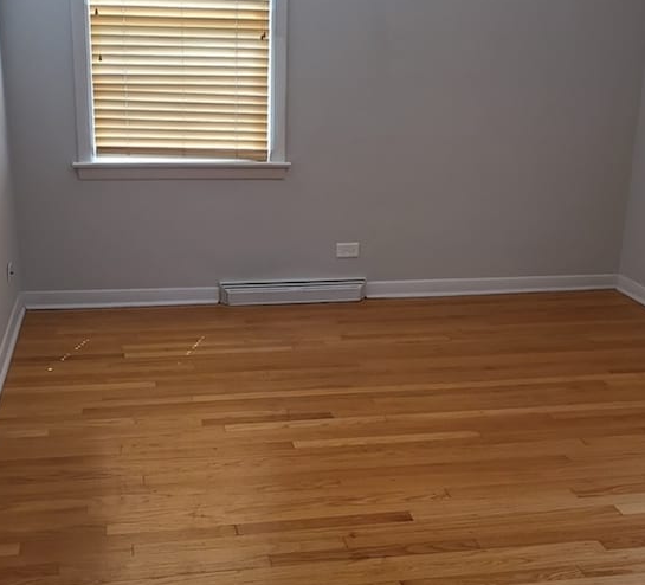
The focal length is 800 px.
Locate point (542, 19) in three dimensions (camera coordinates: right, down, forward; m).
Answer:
(1.25, -1.55, 4.54)

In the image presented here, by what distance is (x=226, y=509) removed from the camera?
2.57 meters

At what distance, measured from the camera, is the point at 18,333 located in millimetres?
4043

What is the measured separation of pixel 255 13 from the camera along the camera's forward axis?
428cm

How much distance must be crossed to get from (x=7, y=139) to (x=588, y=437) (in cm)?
312

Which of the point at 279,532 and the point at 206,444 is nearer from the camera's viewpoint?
the point at 279,532

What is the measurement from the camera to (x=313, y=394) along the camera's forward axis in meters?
3.44

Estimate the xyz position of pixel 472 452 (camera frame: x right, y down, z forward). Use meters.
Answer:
(0.56, 0.59, 3.00)

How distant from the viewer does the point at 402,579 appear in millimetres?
2265

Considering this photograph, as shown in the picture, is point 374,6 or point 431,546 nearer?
point 431,546

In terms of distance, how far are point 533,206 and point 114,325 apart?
2554mm

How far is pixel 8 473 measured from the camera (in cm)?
274

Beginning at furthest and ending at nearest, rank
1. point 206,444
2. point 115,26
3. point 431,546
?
point 115,26
point 206,444
point 431,546

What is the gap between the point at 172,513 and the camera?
254 centimetres

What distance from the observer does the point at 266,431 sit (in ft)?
10.2

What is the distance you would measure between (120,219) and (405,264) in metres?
1.68

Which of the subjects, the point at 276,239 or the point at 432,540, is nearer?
the point at 432,540

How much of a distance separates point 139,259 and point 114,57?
3.61 ft

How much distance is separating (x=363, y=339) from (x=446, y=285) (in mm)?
973

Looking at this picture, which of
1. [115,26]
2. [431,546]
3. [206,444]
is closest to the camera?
[431,546]

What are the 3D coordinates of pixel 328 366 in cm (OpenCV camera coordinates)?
(3, 35, 377)

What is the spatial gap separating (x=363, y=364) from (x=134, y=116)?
6.06 feet

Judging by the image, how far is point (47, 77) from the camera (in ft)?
13.5
